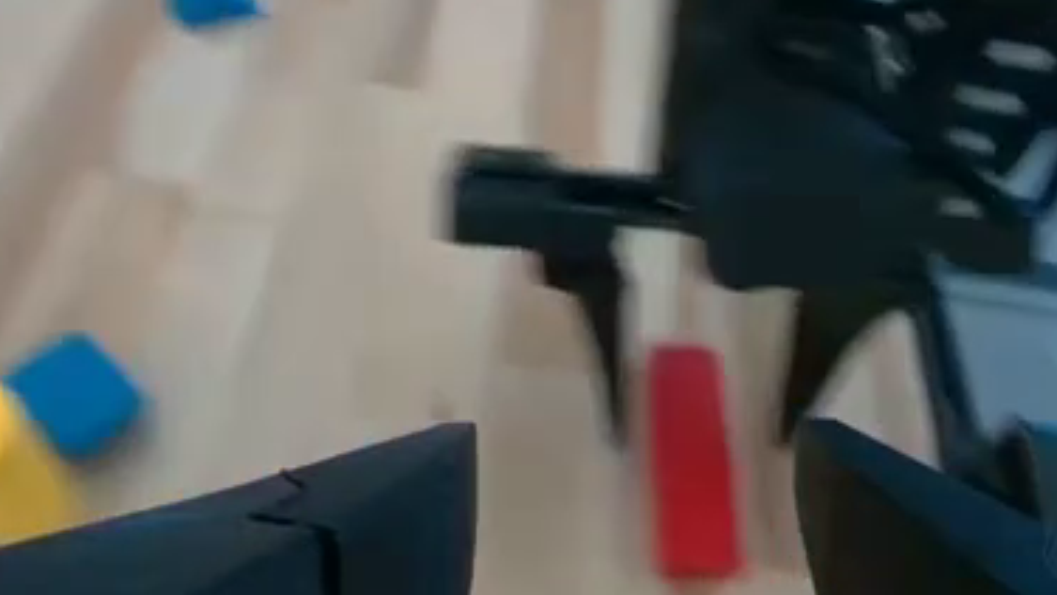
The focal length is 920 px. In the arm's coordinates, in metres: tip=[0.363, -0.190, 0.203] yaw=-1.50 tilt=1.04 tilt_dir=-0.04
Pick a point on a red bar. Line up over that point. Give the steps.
Red bar: at (694, 458)
Going straight down, the gripper lands: below the picture
Gap right in the picture ≈ 0.080 m
Gap up in the picture ≈ 0.120 m
Picture right, in the arm's axes = (cos(yaw), sin(yaw)) = (cos(-1.50), sin(-1.50)) = (0.071, -0.997)
Picture up, in the arm's axes = (-sin(yaw), cos(yaw)) = (0.997, 0.071)
Move = gap right × picture right + gap up × picture up = 0.080 × (0.071, -0.997) + 0.120 × (0.997, 0.071) = (0.125, -0.071) m
New position = tip + move = (0.363, -0.190) + (0.125, -0.071) = (0.488, -0.261) m
Length of the move = √(0.125² + (-0.071)²) = 0.144 m
Lined up already (within 0.02 m)? 0.144 ≥ 0.02, so no
